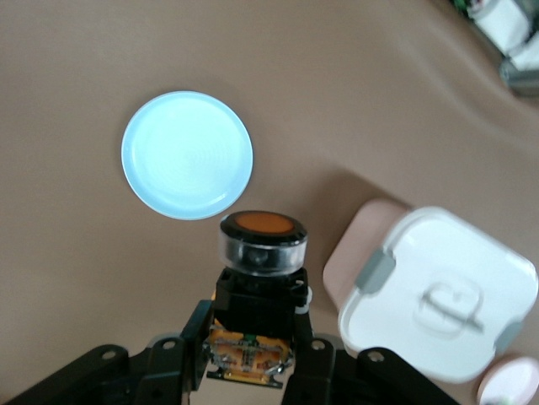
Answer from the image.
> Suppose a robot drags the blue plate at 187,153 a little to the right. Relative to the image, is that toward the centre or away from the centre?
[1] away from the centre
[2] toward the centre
2
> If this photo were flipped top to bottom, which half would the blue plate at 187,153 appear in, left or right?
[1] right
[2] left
2
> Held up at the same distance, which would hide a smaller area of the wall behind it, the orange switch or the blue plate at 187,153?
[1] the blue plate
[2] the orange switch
2
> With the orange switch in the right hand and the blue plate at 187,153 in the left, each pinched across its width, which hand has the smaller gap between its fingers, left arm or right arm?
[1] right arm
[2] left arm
1
